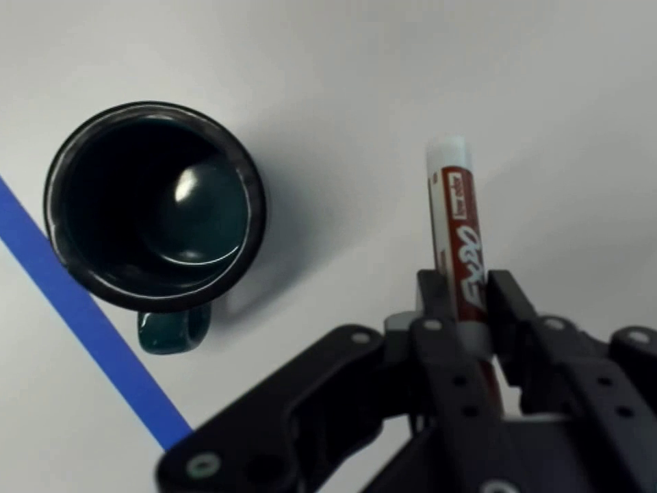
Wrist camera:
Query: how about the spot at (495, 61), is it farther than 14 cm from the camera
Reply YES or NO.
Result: YES
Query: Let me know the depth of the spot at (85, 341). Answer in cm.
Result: about 34.5 cm
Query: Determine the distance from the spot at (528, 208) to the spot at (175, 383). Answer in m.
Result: about 0.272 m
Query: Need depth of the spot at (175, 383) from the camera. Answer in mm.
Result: about 349 mm
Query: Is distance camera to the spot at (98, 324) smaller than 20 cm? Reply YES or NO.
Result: NO
